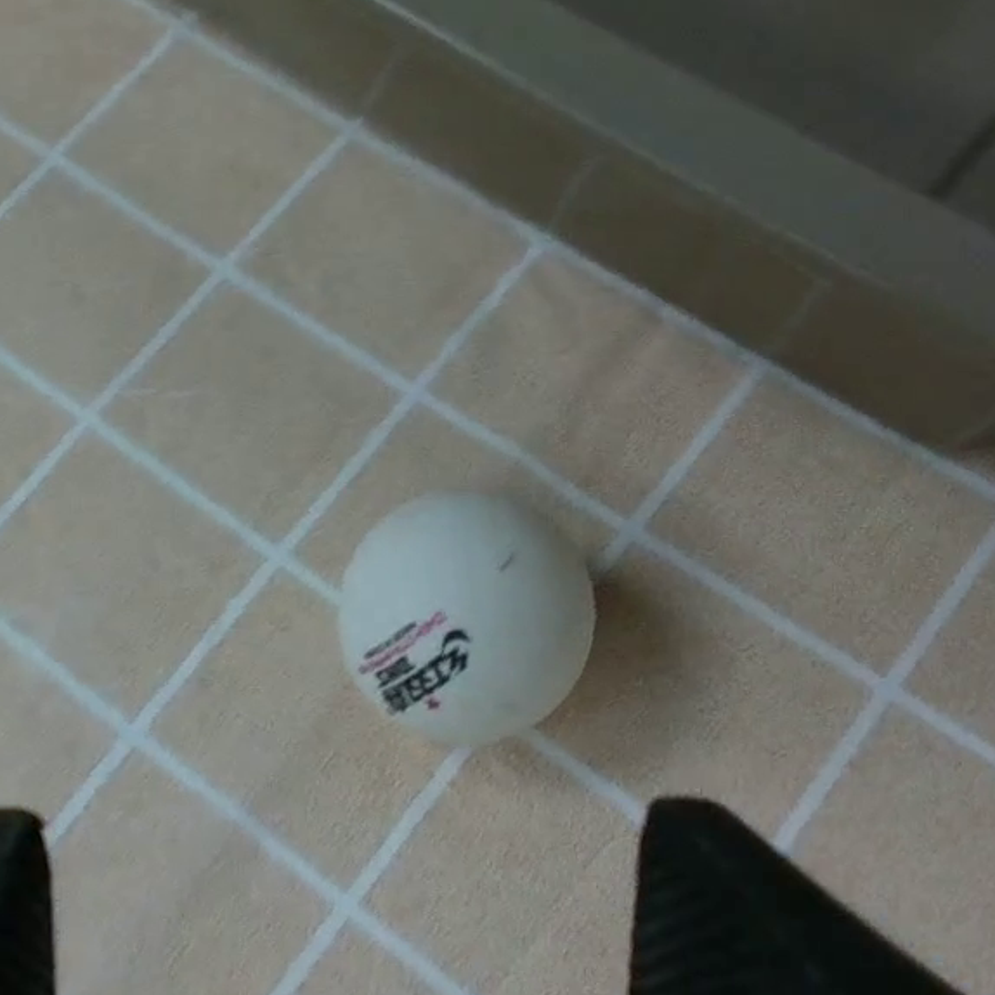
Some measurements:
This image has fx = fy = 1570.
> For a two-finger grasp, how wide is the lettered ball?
1.6 inches
